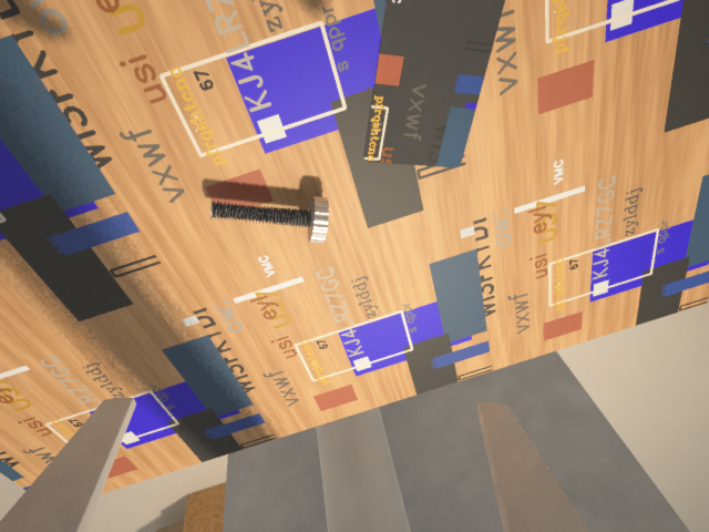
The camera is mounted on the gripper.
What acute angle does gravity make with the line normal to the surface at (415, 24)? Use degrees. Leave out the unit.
0
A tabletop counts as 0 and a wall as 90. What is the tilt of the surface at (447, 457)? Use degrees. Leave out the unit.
90
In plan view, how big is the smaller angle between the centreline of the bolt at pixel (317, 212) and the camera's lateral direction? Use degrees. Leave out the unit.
11
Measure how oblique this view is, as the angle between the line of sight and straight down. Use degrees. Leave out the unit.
36
